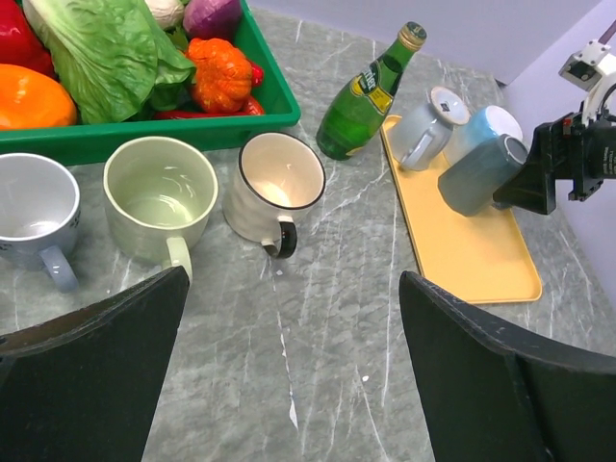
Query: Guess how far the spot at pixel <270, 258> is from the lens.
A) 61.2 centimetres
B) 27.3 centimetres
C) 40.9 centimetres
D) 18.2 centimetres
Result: C
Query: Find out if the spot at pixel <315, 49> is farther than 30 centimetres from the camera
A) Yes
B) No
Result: A
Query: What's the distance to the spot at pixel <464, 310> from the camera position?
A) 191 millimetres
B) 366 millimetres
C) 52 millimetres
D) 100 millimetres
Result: D
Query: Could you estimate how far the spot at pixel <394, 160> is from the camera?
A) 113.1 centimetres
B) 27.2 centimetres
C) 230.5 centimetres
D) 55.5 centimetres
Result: D
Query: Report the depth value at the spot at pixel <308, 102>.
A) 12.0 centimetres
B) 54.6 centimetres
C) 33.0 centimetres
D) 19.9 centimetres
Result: B
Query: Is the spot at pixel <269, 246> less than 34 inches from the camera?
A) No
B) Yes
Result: B
